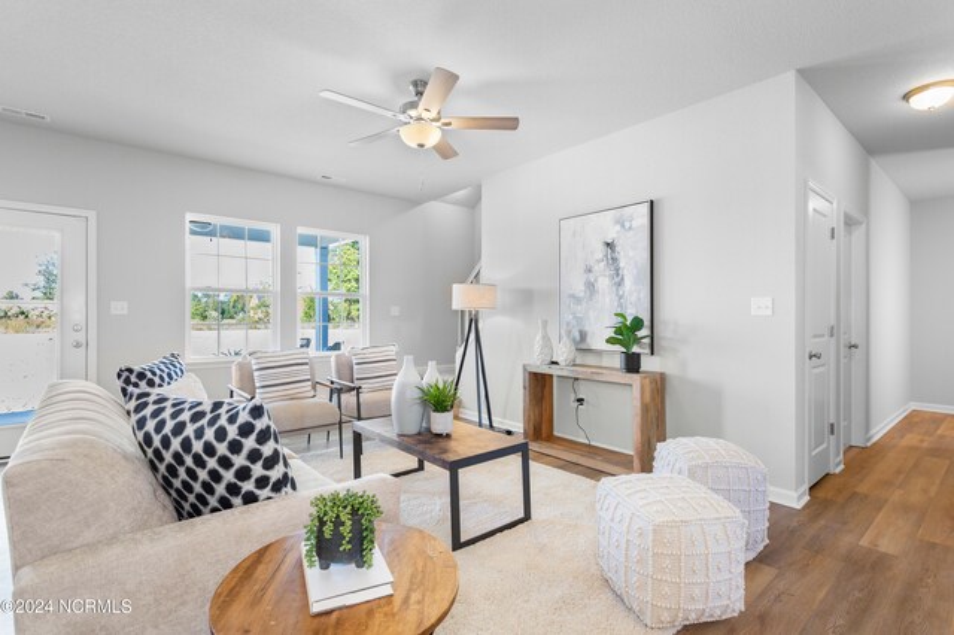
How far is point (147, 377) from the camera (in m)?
2.432
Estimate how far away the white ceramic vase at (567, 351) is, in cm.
409.4
